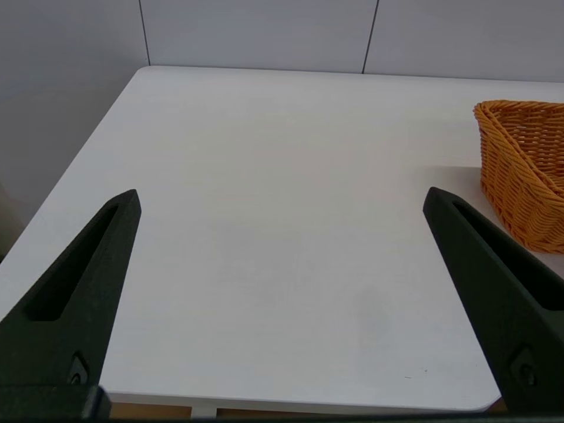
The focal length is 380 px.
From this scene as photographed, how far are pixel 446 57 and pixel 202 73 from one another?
1.464 ft

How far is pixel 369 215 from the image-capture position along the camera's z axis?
432mm

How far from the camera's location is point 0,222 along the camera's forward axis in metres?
0.898

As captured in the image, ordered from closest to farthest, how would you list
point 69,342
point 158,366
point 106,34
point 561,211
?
point 69,342, point 158,366, point 561,211, point 106,34

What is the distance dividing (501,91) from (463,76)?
0.072 meters

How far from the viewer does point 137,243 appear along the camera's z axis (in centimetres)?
36.9

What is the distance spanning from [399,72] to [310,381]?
62.0cm

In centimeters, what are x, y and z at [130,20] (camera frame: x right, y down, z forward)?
(-25.5, -32.2, 62.3)

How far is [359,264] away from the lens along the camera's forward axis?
0.377 m

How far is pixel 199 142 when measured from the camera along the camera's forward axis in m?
0.510

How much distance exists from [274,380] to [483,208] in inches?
12.93

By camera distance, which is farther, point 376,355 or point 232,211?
point 232,211

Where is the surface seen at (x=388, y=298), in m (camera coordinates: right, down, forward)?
(0.096, 0.080, 0.352)

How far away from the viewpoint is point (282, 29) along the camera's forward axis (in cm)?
65.8

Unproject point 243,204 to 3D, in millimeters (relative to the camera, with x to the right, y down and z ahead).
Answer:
(-44, -7, 425)

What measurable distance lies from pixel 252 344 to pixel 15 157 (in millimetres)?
759

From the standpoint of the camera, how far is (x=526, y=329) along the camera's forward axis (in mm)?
80

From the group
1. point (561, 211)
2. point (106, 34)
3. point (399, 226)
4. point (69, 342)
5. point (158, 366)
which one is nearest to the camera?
point (69, 342)

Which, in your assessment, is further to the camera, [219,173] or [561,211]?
[219,173]

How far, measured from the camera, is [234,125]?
1.799 feet

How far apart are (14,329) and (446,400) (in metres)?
0.304

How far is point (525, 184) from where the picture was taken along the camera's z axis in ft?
1.222

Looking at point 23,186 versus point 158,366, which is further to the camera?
point 23,186
